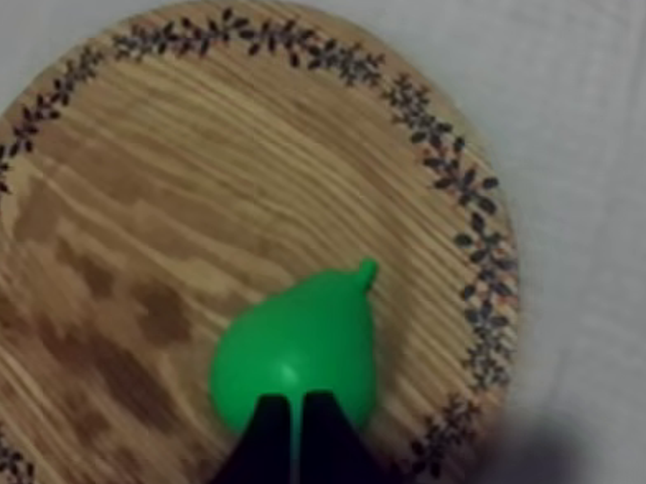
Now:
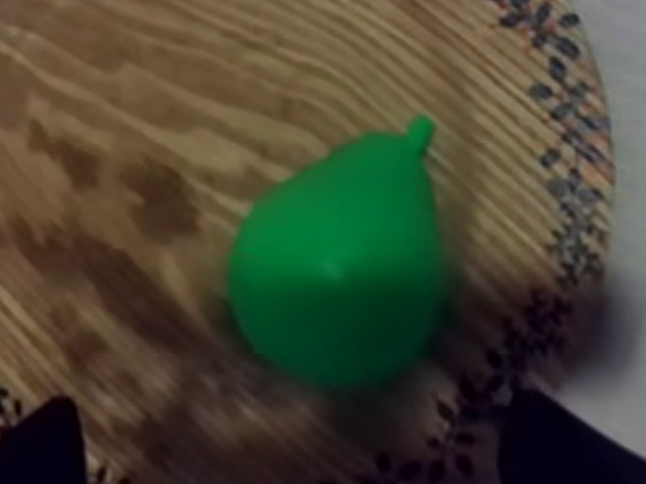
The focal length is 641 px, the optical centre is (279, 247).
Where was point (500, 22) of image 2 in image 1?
[434, 184]
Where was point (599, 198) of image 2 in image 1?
[505, 323]
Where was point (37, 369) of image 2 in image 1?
[49, 439]
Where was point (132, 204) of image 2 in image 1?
[139, 314]
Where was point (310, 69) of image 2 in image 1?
[285, 217]
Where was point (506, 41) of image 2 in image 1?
[438, 200]
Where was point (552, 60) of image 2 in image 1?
[474, 215]
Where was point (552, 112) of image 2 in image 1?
[472, 256]
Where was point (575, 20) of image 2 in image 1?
[495, 183]
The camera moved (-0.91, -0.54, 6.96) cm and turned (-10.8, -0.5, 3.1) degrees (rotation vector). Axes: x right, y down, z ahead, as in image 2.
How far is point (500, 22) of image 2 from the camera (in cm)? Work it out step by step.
In image 1: (434, 184)
Lens distortion: too large to triangulate
Depth ≈ 22.0 cm
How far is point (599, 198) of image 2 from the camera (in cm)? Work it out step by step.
In image 1: (505, 323)
Lens distortion: too large to triangulate
Depth ≈ 21.1 cm
